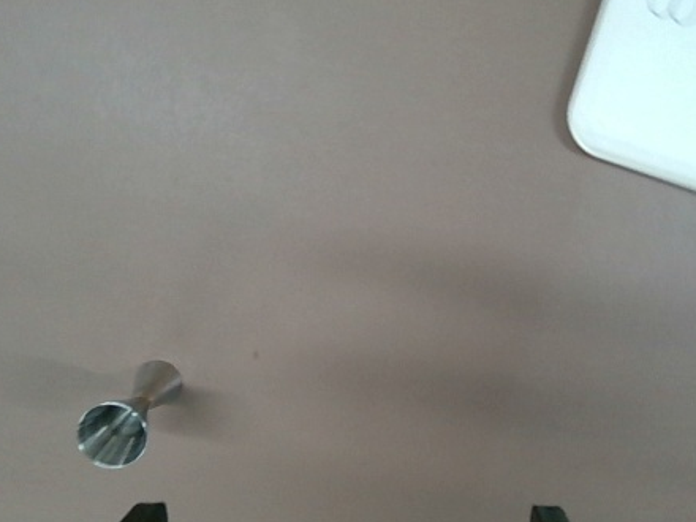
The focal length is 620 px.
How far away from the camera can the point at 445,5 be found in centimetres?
49.8

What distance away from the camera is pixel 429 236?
1.711ft

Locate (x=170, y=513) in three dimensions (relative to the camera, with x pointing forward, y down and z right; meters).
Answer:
(0.550, 0.230, -0.162)

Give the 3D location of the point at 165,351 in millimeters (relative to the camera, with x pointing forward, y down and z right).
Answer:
(531, 79, -156)

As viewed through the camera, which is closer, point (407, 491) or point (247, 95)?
point (247, 95)

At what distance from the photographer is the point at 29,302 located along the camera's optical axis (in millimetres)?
523

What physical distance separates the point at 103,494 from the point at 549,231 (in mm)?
458

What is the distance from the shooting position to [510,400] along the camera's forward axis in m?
0.542

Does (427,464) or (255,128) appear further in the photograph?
(427,464)

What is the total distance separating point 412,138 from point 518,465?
312 millimetres

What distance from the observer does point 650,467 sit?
0.552m

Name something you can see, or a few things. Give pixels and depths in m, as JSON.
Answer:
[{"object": "small steel jigger", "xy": [128, 416], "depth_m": 0.431}]

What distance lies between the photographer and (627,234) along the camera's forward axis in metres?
0.524

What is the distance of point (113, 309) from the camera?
52.7cm

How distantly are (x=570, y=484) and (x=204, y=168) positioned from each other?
0.435m

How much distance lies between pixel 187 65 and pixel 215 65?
2.2 cm

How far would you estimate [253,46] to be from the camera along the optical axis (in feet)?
1.640
